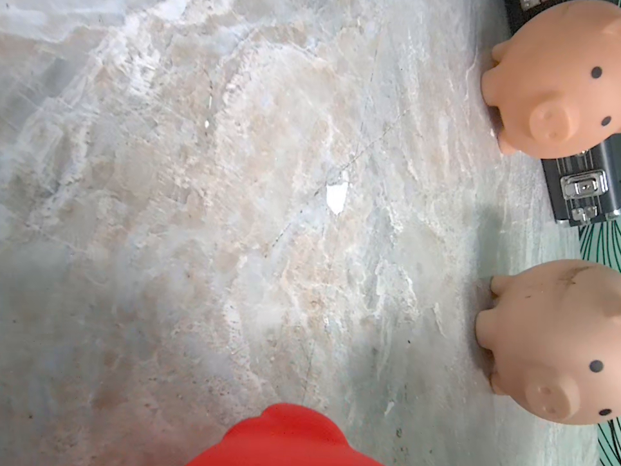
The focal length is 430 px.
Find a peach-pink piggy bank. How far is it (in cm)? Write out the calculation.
Position in the image: (563, 84)
Endpoints: (550, 7), (597, 144)
Size in the image = sqrt((597 - 550)**2 + (144 - 7)**2) = 145 px
Physical size ~ 10.6 cm
Distance = focal length * physical size / size in the image = 430 * 10.6 / 145 = 31.4 cm
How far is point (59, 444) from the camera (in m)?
0.12
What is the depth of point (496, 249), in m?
0.37
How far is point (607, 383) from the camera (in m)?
0.28
